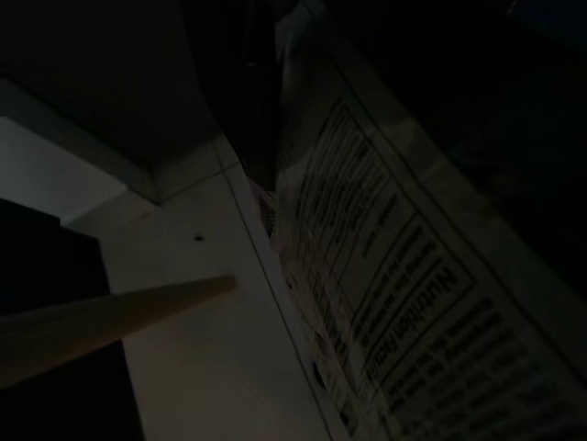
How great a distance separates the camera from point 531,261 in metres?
0.06

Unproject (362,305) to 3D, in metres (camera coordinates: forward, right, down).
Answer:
(0.071, 0.013, 0.017)

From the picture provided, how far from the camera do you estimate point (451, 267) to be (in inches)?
2.60

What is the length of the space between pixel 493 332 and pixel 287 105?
0.06 metres

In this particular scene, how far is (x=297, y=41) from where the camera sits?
0.251ft

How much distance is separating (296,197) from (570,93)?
0.05 metres

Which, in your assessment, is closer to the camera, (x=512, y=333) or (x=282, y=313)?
(x=512, y=333)

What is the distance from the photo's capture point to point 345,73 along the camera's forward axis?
0.07 m

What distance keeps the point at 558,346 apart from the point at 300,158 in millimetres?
55

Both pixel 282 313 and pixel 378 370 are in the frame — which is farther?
pixel 282 313

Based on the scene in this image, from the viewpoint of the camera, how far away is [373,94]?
0.06m

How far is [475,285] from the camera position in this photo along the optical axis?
6.4 centimetres

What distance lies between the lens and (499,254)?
0.06 meters

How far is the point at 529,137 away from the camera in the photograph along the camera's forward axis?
0.197 feet

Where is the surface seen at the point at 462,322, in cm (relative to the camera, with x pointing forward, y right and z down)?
(6.6, 3.0, 1.9)

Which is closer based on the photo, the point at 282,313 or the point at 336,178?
the point at 336,178
